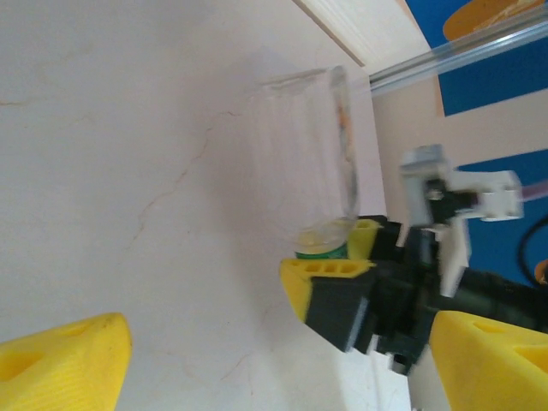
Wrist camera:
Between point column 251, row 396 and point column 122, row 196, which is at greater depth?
point column 251, row 396
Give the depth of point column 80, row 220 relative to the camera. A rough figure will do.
around 22 cm
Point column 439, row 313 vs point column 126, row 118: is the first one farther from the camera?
no
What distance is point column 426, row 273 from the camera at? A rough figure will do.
around 21 cm
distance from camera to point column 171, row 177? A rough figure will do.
around 28 cm
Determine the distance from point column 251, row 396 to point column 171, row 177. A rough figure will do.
around 22 cm
